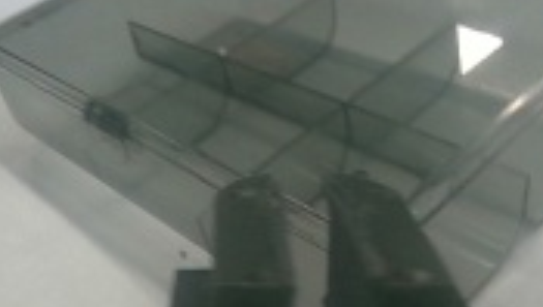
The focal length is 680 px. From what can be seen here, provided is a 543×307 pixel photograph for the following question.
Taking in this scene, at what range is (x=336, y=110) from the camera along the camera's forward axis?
0.698 feet

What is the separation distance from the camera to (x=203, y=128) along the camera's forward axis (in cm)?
25.7

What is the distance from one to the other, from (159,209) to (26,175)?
8.1 centimetres

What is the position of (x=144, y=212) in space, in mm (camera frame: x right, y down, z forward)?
(-43, 20, 228)

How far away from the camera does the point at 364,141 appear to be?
0.695 ft

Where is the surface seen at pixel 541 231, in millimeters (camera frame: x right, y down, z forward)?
(76, 22, 191)

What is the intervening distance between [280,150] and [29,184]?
0.097 meters

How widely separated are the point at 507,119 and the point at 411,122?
8.0 cm

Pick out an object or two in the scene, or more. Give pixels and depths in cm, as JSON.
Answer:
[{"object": "box", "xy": [327, 69], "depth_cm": 27.9}]

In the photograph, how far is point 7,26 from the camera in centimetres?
25.2

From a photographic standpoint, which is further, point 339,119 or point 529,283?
point 339,119

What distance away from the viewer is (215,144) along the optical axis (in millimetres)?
249

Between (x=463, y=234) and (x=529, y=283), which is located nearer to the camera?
(x=463, y=234)

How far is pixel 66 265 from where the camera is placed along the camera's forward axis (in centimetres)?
21.4

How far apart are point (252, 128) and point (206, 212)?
7.4 centimetres

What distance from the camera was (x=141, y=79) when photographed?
293 mm

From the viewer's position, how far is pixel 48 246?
0.731 feet

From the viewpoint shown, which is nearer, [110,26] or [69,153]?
[69,153]
